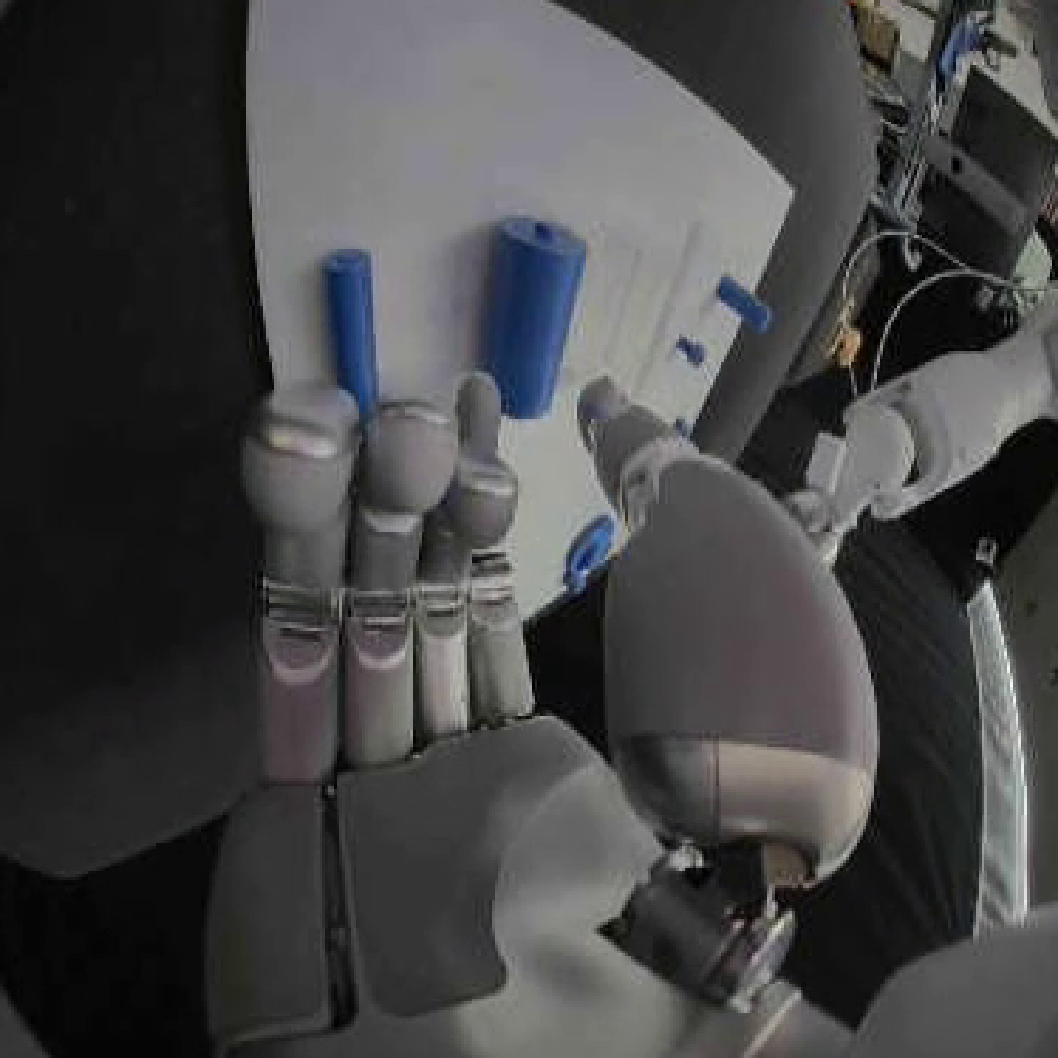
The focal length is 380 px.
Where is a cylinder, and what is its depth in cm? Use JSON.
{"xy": [530, 315], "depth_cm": 12.8}
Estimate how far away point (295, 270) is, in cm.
9.3
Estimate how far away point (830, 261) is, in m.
0.429
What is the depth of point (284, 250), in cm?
8.8
